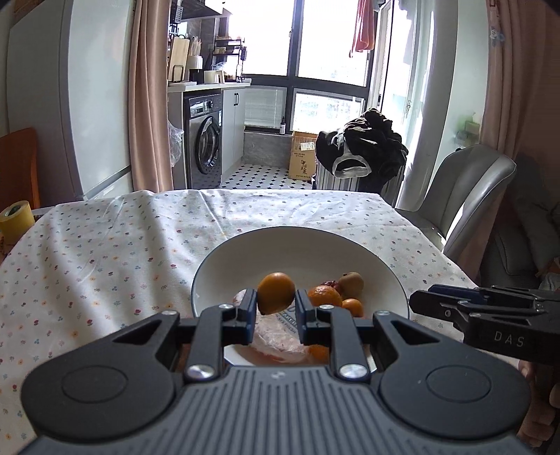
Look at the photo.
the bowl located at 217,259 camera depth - 26.4 centimetres
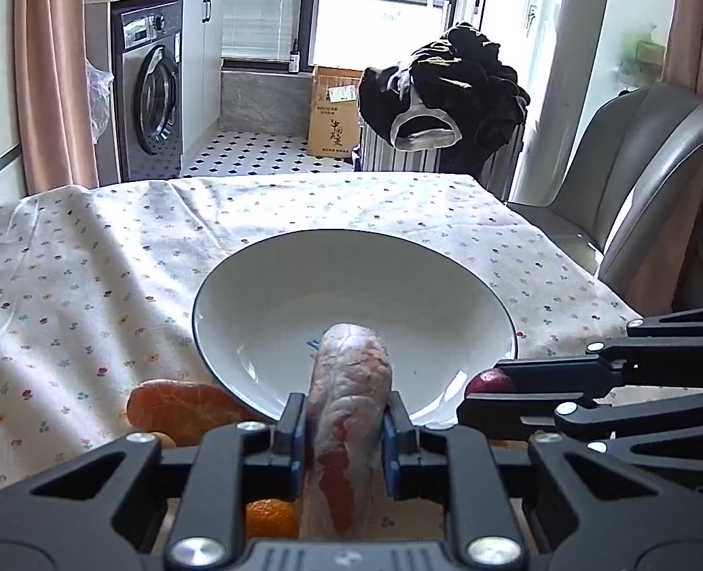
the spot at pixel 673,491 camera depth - 6.4 centimetres
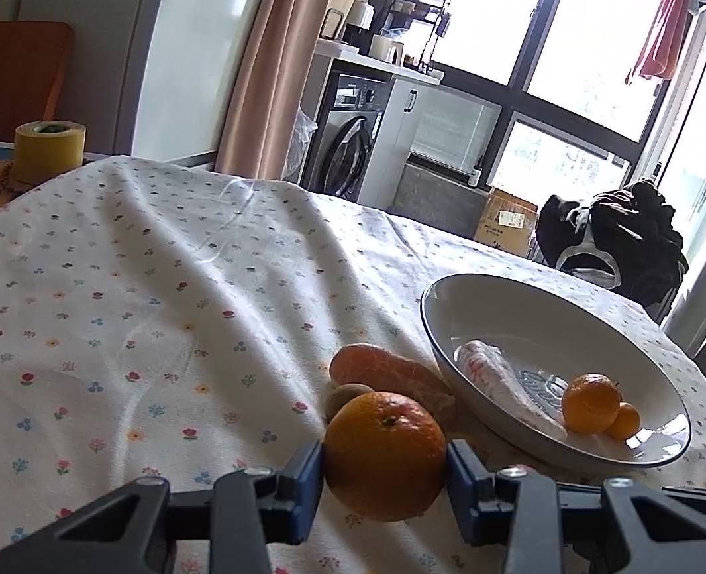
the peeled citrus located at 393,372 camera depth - 26.6 centimetres
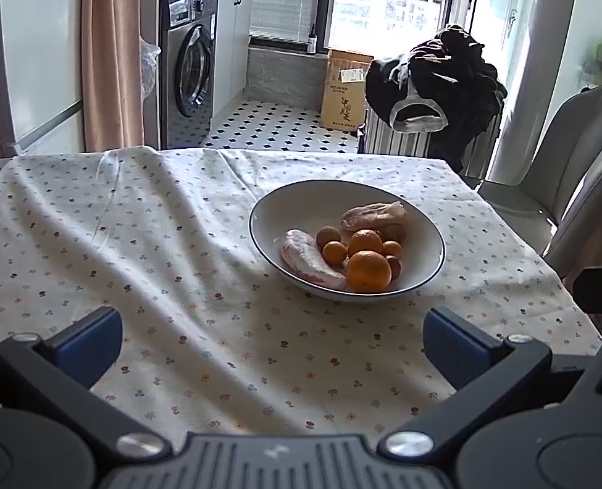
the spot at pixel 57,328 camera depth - 35.6 centimetres
